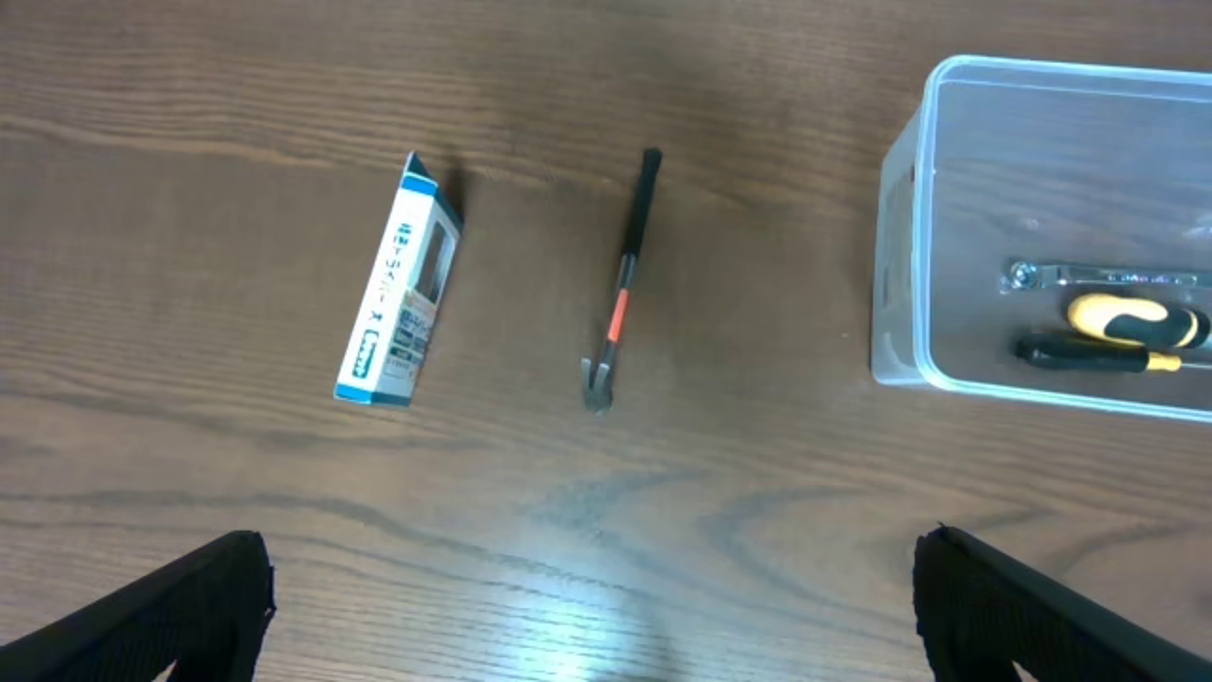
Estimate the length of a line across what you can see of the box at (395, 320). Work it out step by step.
Real size ~ 13.1 cm
Endpoints: (369, 402), (438, 186)
Size in the image = sqrt((438 - 369)**2 + (402 - 186)**2) = 227 px
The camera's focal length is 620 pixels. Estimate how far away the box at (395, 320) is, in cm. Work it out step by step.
Distance from the camera = focal length * real size / size in the image = 620 * 13.1 / 227 = 35.8 cm
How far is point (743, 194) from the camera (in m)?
0.429
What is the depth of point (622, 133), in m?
0.440
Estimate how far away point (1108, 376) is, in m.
0.397
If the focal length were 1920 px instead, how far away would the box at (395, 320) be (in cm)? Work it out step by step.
Distance from the camera = focal length * real size / size in the image = 1920 * 13.1 / 227 = 110.8 cm
